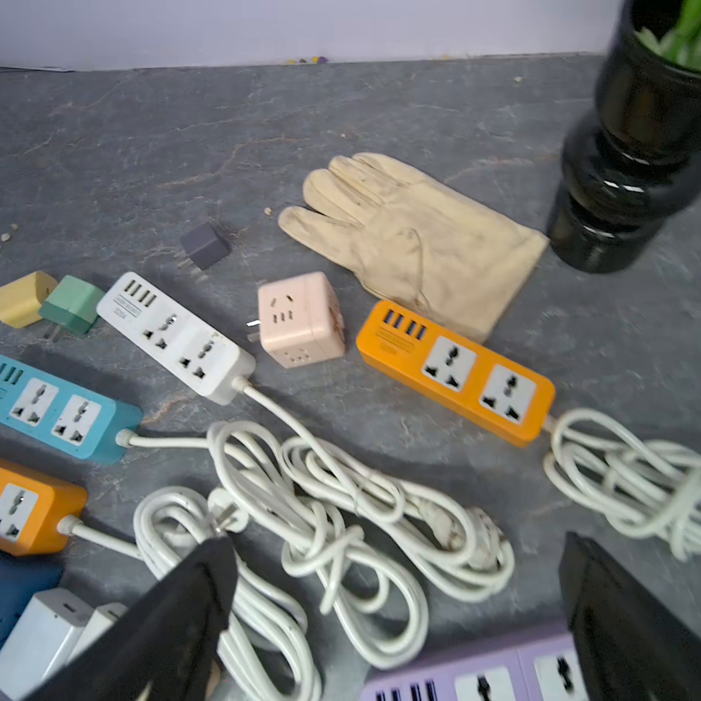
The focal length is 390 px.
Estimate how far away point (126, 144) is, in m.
0.506
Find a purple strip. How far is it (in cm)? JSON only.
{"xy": [468, 673], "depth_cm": 24.9}
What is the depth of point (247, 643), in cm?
27.2
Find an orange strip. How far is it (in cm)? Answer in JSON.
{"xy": [456, 370], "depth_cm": 31.1}
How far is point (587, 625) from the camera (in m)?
0.082
